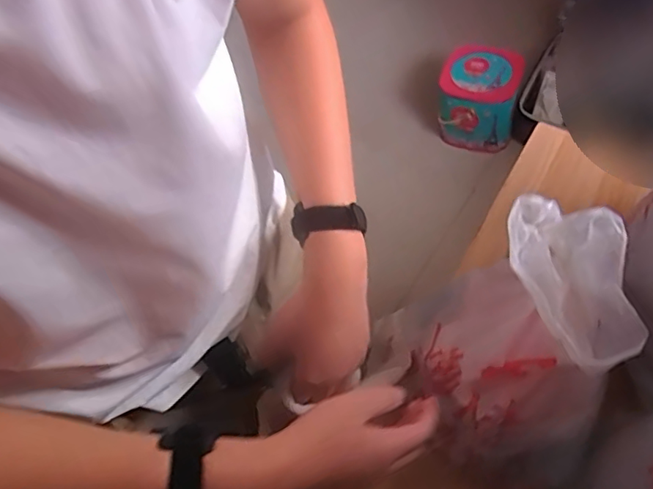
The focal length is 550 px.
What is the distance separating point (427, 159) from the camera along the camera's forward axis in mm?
1794

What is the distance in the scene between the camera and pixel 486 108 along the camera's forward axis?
1.596 meters

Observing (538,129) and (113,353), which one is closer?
(113,353)

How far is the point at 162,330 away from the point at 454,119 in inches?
54.16

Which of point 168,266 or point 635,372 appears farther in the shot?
point 635,372

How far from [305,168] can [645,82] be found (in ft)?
4.637

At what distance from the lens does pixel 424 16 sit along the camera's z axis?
204.2 cm

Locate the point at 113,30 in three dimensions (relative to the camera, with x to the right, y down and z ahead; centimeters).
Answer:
(-8.8, -9.2, 24.8)

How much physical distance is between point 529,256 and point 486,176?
1182mm

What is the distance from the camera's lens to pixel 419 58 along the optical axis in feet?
6.528

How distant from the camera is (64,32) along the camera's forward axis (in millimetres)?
235

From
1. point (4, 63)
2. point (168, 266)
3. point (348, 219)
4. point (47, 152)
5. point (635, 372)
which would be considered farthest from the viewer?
point (635, 372)

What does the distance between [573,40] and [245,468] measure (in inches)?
66.93

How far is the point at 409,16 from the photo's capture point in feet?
6.762

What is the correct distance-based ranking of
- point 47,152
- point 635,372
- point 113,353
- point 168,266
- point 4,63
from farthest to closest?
1. point 635,372
2. point 113,353
3. point 168,266
4. point 47,152
5. point 4,63

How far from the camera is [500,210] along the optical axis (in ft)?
2.737

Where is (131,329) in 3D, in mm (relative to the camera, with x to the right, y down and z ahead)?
(-132, 58, 414)

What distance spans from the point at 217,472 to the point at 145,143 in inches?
9.24

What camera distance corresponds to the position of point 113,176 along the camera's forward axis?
0.963 ft

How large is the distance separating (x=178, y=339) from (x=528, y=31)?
174.7 centimetres

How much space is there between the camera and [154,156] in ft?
0.988

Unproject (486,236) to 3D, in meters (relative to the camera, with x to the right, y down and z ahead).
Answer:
(0.251, -0.012, 0.818)

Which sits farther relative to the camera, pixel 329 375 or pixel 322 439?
pixel 329 375
